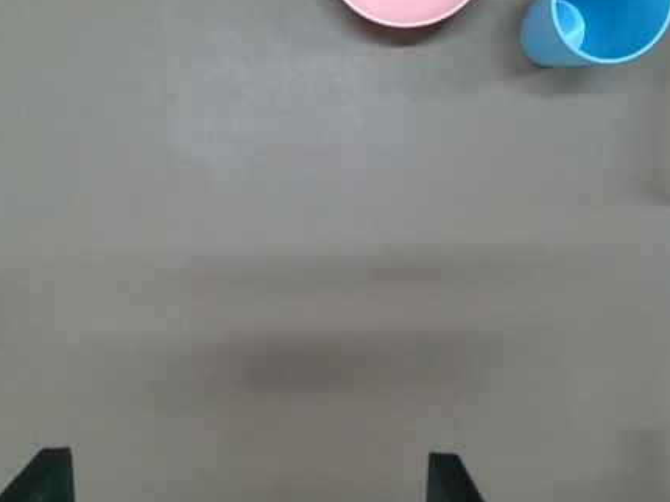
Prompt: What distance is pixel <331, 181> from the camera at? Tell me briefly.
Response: Close to 21 inches.

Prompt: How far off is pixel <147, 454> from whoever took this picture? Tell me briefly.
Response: 22 inches or so.

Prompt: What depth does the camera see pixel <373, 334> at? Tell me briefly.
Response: Roughly 22 inches.

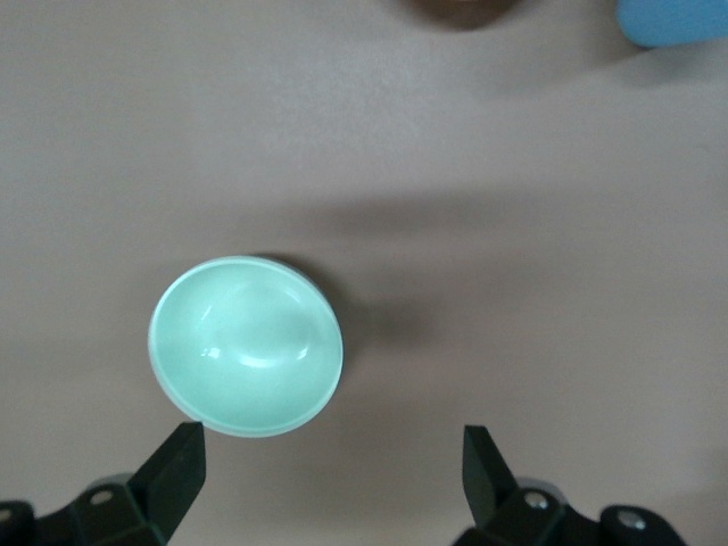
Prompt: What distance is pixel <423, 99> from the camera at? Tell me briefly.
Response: Close to 12 inches.

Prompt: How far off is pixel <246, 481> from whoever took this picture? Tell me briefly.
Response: 16 inches or so.

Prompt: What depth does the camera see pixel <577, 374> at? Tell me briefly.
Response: Roughly 14 inches.

